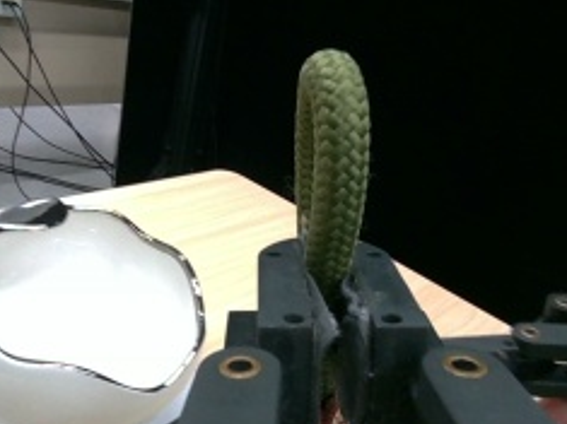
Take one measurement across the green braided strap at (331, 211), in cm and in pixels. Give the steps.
Physical span ≈ 4.2 cm
Opposite edges: (331, 51), (331, 299)
Span in the image = 299 - 51 = 248 px
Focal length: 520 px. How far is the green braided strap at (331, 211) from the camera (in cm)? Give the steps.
Distance = focal length · physical span / span in the image = 520 · 4.2 / 248 = 8.8 cm
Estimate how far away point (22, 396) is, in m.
0.22
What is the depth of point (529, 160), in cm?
98.1
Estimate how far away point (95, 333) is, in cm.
31.5
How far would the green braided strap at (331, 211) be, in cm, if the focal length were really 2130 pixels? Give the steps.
Distance = focal length · physical span / span in the image = 2130 · 4.2 / 248 = 36.1 cm
